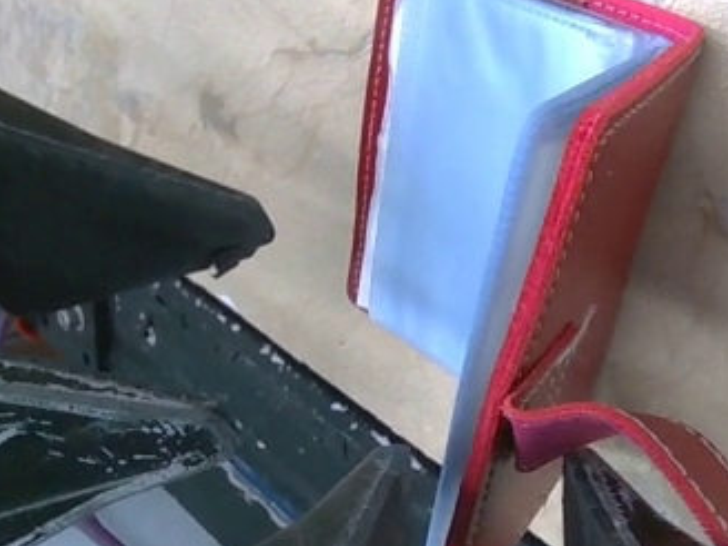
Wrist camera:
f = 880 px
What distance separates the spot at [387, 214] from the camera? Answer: 23.2 cm.
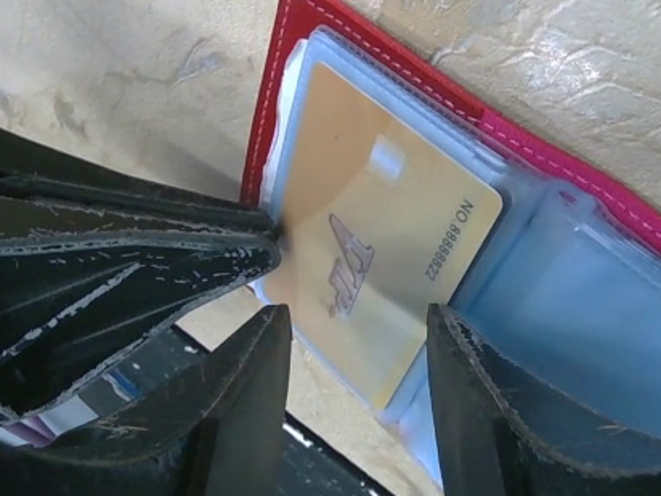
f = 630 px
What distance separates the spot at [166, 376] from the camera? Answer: 28.6 cm.
